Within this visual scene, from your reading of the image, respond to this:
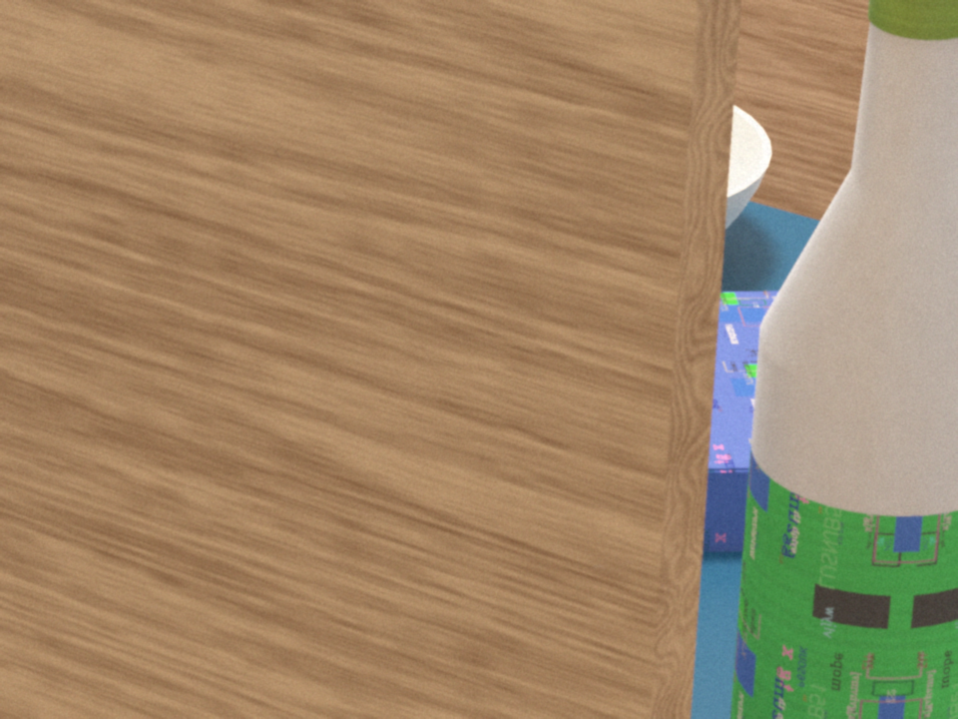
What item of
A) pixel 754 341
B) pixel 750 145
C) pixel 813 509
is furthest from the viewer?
pixel 750 145

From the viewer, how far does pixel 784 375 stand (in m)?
1.24

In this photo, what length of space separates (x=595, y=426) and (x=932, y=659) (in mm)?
329

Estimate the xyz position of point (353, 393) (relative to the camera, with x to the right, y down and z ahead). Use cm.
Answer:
(-2.8, 0.8, 99.2)

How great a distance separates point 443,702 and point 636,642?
0.191 feet

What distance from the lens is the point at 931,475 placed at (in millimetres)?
1235

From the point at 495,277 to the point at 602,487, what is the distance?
5.2 cm

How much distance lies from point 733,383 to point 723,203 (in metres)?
0.63

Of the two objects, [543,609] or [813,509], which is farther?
[813,509]

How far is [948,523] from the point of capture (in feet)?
4.08

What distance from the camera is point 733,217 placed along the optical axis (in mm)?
1702

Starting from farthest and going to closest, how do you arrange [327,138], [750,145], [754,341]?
[750,145]
[754,341]
[327,138]

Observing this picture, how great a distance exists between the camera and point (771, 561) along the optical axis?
126.5cm

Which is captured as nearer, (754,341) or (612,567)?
(612,567)

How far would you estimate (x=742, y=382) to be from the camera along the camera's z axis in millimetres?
1571

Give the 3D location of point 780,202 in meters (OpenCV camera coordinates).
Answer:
(0.148, -0.077, 2.180)

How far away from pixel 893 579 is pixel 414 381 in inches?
11.90

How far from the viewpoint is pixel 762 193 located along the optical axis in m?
2.18

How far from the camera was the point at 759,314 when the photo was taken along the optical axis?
1.62 metres

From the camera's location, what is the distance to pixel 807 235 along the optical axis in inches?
69.30

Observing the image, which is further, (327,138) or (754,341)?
(754,341)

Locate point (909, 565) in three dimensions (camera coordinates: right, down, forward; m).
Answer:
(0.121, 0.058, 1.247)

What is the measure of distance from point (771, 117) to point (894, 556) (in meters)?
0.94
